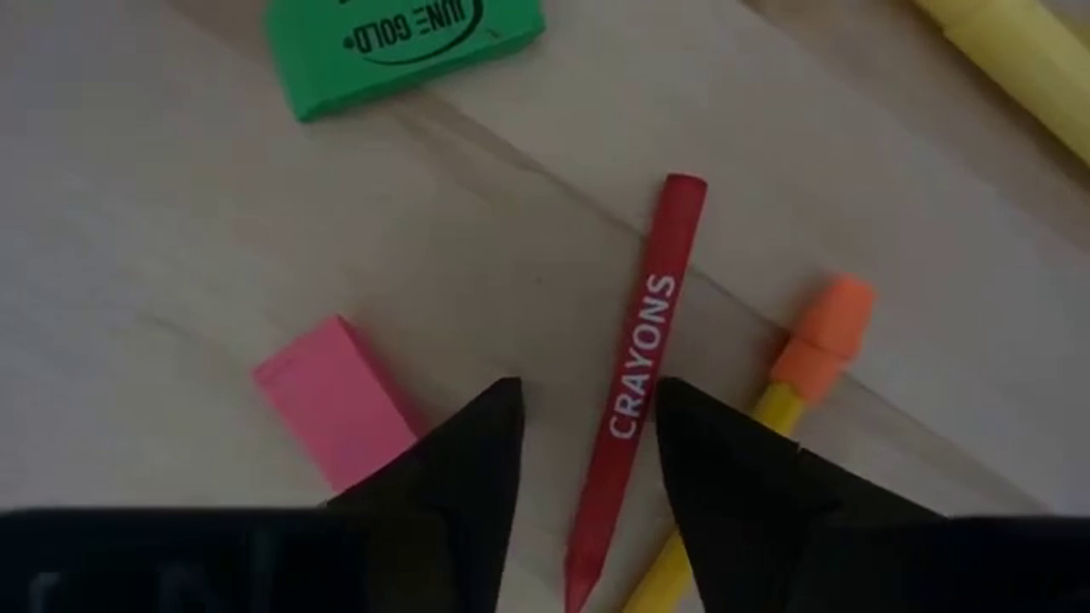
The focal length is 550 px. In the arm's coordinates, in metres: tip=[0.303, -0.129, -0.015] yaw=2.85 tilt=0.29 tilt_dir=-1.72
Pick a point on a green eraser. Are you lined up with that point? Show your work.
Green eraser: pixel (404, 41)
Going straight down, the gripper lands at: (599, 407)
Error right in the picture ≈ -0.034 m
Error up in the picture ≈ 0.067 m
Picture right, in the arm's axes = (cos(yaw), sin(yaw)) = (cos(2.85), sin(2.85)) = (-0.958, 0.287)
Picture up, in the arm's axes = (-sin(yaw), cos(yaw)) = (-0.287, -0.958)
Move = error right × picture right + error up × picture up = -0.034 × (-0.958, 0.287) + 0.067 × (-0.287, -0.958) = (0.013, -0.074) m
New position = tip + move = (0.303, -0.129) + (0.013, -0.074) = (0.316, -0.203) m
Length of the move = √(0.013² + (-0.074)²) = 0.075 m
Lined up (within 0.02 m)? 0.075 ≥ 0.02, so no
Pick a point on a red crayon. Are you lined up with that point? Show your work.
Red crayon: pixel (639, 383)
Going straight down, the gripper lands at: (599, 407)
Error right in the picture ≈ 0.008 m
Error up in the picture ≈ 0.005 m
Picture right, in the arm's axes = (cos(yaw), sin(yaw)) = (cos(2.85), sin(2.85)) = (-0.958, 0.287)
Picture up, in the arm's axes = (-sin(yaw), cos(yaw)) = (-0.287, -0.958)
Move = error right × picture right + error up × picture up = 0.008 × (-0.958, 0.287) + 0.005 × (-0.287, -0.958) = (-0.009, -0.002) m
New position = tip + move = (0.303, -0.129) + (-0.009, -0.002) = (0.294, -0.131) m
Length of the move = √((-0.009)² + (-0.002)²) = 0.009 m
Lined up (within 0.02 m)? 0.009 < 0.02, so yes
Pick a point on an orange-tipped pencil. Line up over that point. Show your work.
Orange-tipped pencil: pixel (787, 383)
Going straight down, the gripper lands at: (599, 407)
Error right in the picture ≈ 0.035 m
Error up in the picture ≈ 0.005 m
Picture right, in the arm's axes = (cos(yaw), sin(yaw)) = (cos(2.85), sin(2.85)) = (-0.958, 0.287)
Picture up, in the arm's axes = (-sin(yaw), cos(yaw)) = (-0.287, -0.958)
Move = error right × picture right + error up × picture up = 0.035 × (-0.958, 0.287) + 0.005 × (-0.287, -0.958) = (-0.035, 0.005) m
New position = tip + move = (0.303, -0.129) + (-0.035, 0.005) = (0.268, -0.124) m
Length of the move = √((-0.035)² + 0.005²) = 0.035 m
Lined up already (within 0.02 m)? 0.035 ≥ 0.02, so no
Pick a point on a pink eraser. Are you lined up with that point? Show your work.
Pink eraser: pixel (334, 401)
Going straight down, the gripper lands at: (599, 407)
Error right in the picture ≈ -0.049 m
Error up in the picture ≈ 0.003 m
Picture right, in the arm's axes = (cos(yaw), sin(yaw)) = (cos(2.85), sin(2.85)) = (-0.958, 0.287)
Picture up, in the arm's axes = (-sin(yaw), cos(yaw)) = (-0.287, -0.958)
Move = error right × picture right + error up × picture up = -0.049 × (-0.958, 0.287) + 0.003 × (-0.287, -0.958) = (0.046, -0.017) m
New position = tip + move = (0.303, -0.129) + (0.046, -0.017) = (0.349, -0.146) m
Length of the move = √(0.046² + (-0.017)²) = 0.049 m
Lined up (within 0.02 m)? 0.049 ≥ 0.02, so no
